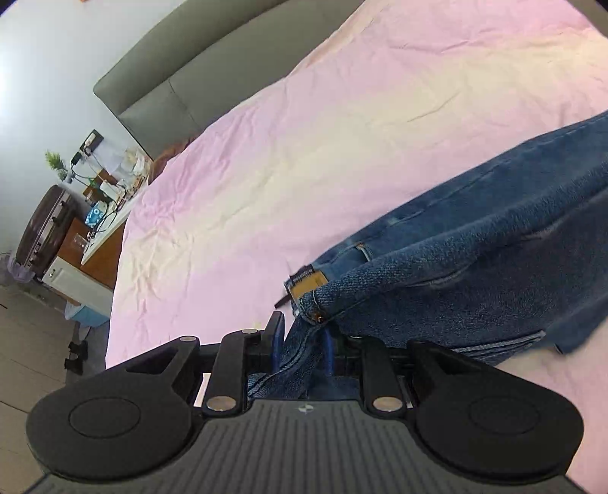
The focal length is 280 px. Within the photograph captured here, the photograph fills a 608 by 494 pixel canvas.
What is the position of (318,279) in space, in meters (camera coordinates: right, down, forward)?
(0.016, 0.033, 0.332)

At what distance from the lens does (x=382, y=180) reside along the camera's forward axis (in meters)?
0.394

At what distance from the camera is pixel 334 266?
33.5 cm

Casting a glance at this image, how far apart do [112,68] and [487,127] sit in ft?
4.344

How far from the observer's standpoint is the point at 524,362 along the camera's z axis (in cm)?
19.5

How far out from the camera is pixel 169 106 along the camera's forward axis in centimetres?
90.1

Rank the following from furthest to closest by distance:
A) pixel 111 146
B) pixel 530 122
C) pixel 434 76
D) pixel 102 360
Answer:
1. pixel 102 360
2. pixel 111 146
3. pixel 434 76
4. pixel 530 122

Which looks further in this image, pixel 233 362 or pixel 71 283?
pixel 71 283

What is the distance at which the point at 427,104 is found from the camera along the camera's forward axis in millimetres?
423

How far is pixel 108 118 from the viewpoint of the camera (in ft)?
3.267

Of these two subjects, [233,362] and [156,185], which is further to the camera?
[156,185]

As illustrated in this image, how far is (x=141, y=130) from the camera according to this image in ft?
3.161

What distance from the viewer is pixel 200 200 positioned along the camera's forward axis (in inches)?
23.98

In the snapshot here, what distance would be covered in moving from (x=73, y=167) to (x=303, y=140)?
4.713ft

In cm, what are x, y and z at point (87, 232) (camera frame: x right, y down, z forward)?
(-122.8, -10.9, 123.6)

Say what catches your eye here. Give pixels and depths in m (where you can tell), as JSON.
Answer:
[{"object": "brown suitcase", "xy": [46, 228]}, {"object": "grey upholstered headboard", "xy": [198, 76], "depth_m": 0.838}, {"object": "cluttered bedside table", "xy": [103, 201], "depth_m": 1.267}, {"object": "pink bedsheet", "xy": [304, 152], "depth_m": 0.512}]

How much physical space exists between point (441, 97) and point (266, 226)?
0.401 meters

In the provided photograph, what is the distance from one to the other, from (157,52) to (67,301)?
78.86 inches
